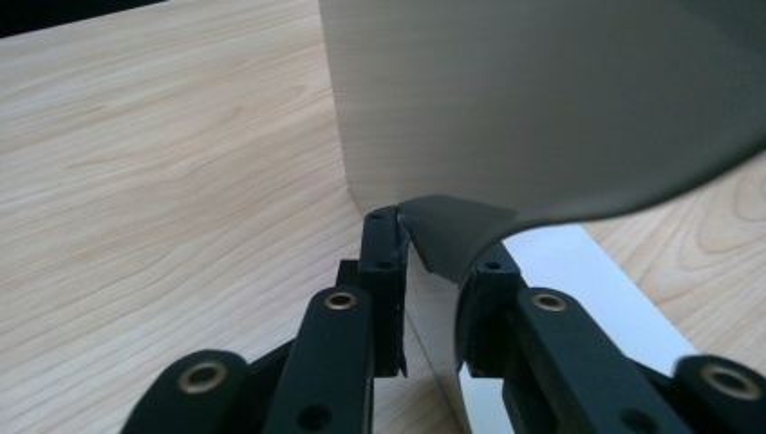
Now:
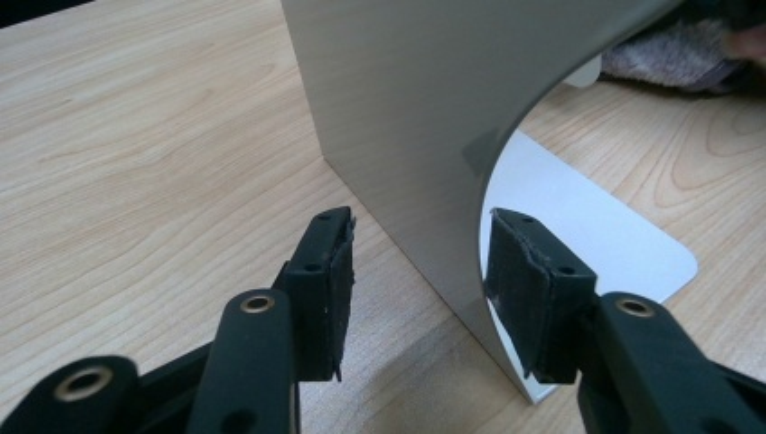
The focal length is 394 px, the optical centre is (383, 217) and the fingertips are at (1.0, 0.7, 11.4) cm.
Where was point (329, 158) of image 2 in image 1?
[353, 188]
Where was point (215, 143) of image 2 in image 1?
[241, 163]
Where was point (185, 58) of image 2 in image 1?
[217, 73]
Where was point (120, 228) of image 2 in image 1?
[142, 243]
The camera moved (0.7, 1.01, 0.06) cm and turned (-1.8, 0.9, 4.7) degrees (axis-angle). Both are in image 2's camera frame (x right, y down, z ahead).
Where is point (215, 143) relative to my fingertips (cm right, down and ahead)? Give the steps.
Match in image 1: (241, 163)
Lens distortion: small
Corrected for the turn = (241, 163) rotated by (1.8, -0.9, -4.7) degrees = (229, 162)
Shift in y = 162 - 143 = 19 px
Pixels from centre = 162 - 217 = -55 px
Depth = (focal length × move down - pixels from centre × move ahead) / shift = (394 × 1.01 - (-55) × 0.06) / 19 = (397.94 - (-3.3)) / 19 = 401.24 / 19 = 21.1 cm
Right of the camera = (x - centre x) × depth / focal length = (215 - 383) × 21.1 / 394 = -9.0 cm
Down from the camera = (y - centre y) × depth / focal length = (143 - 217) × 21.1 / 394 = -4.0 cm
Offset = (right, down, depth) - fingertips = (-9.0, -4.0, 21.1) - (1.0, 0.7, 11.4) = (-10.0, -4.7, 9.7) cm
If I closed now, would that point be between the fingertips? no
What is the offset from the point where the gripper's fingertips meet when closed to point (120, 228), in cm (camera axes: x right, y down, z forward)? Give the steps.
Match in image 1: (142, 243)
Lens distortion: small
Corrected for the turn = (142, 243) rotated by (1.8, -0.9, -4.7) degrees = (136, 251)
Shift in y = 251 - 228 = 23 px
Pixels from centre = 251 - 217 = 34 px
Depth = (focal length × move down - pixels from centre × move ahead) / shift = (394 × 1.01 - 34 × 0.06) / 23 = (397.94 - 2.04) / 23 = 395.9 / 23 = 17.2 cm
Right of the camera = (x - centre x) × depth / focal length = (120 - 383) × 17.2 / 394 = -11.5 cm
Down from the camera = (y - centre y) × depth / focal length = (228 - 217) × 17.2 / 394 = 0.5 cm
Offset = (right, down, depth) - fingertips = (-11.5, 0.5, 17.2) - (1.0, 0.7, 11.4) = (-12.5, -0.2, 5.8) cm
If I closed now, would that point be between the fingertips? no
